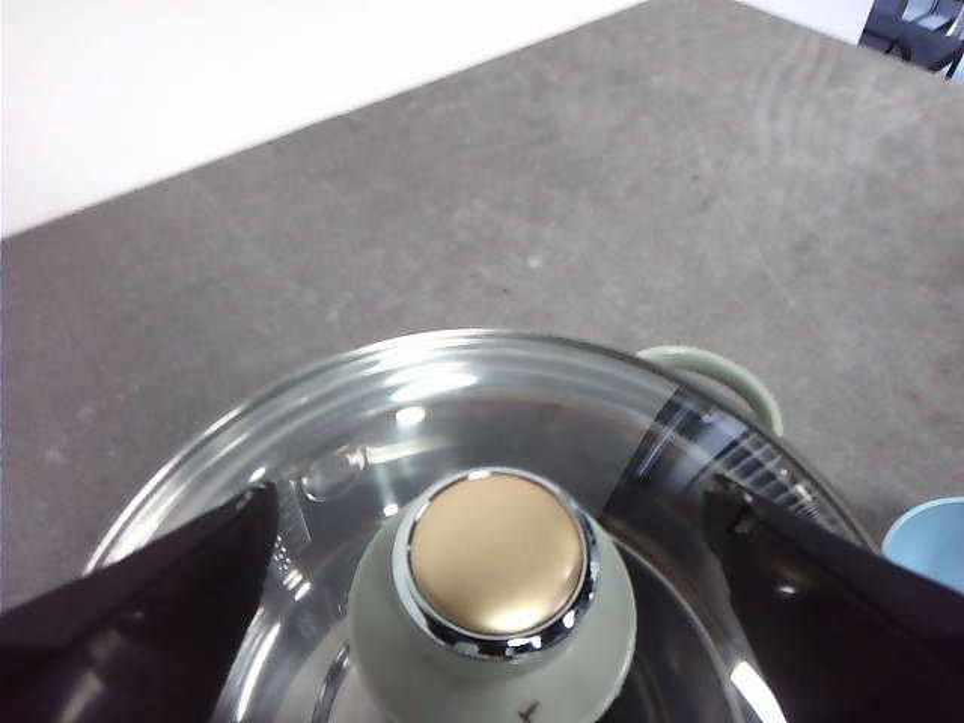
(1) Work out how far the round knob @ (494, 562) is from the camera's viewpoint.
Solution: Around 15.4 centimetres.
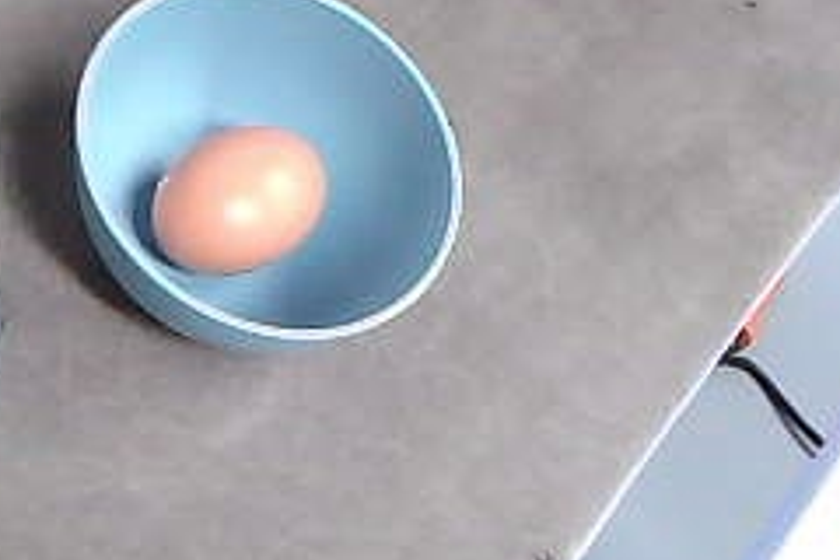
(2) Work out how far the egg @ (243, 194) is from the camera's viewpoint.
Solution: Around 47.8 centimetres.
